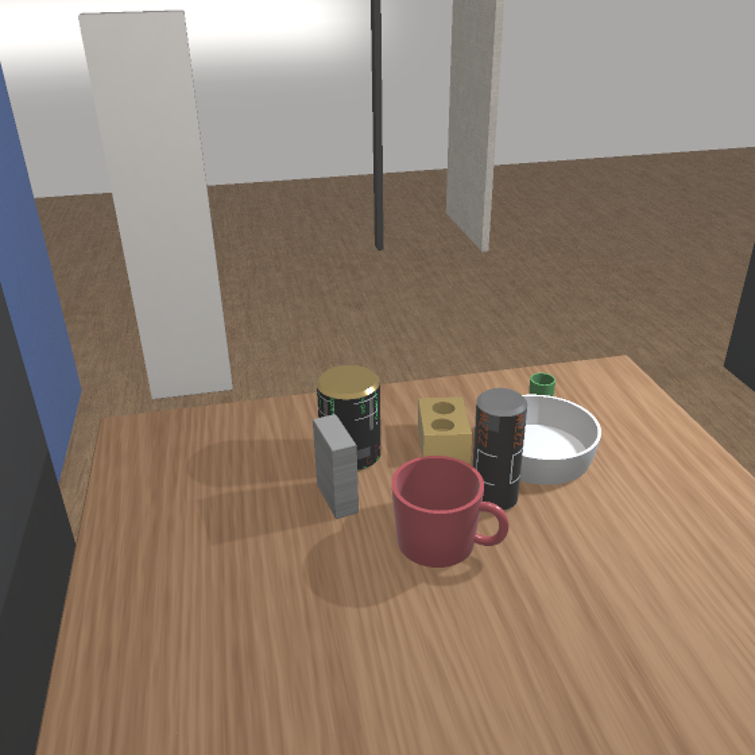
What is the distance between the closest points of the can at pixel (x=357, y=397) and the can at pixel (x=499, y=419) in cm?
12.3

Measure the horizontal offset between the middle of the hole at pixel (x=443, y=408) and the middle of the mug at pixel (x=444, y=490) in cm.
19.3

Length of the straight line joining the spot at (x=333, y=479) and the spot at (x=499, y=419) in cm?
18.6

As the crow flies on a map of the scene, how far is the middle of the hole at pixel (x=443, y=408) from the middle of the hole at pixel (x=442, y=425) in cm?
3.8

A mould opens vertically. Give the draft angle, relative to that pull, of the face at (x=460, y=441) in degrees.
1

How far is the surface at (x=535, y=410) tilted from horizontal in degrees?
80

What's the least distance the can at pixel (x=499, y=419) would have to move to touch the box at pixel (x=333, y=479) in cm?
12.8

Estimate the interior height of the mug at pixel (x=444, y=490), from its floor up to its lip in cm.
7.4

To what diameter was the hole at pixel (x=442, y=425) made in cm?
2.8

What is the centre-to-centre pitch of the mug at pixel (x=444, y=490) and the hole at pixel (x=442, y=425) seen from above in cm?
15.5

